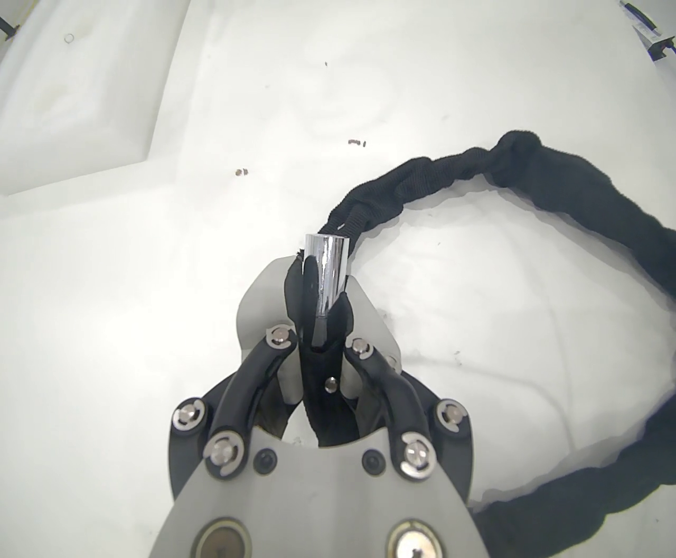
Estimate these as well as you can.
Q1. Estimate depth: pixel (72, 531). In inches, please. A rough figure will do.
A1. approx. 6in

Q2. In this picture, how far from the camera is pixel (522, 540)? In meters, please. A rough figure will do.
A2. approx. 0.08m

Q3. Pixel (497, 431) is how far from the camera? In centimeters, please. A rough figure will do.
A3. approx. 11cm

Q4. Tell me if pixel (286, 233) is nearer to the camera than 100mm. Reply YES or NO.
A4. NO

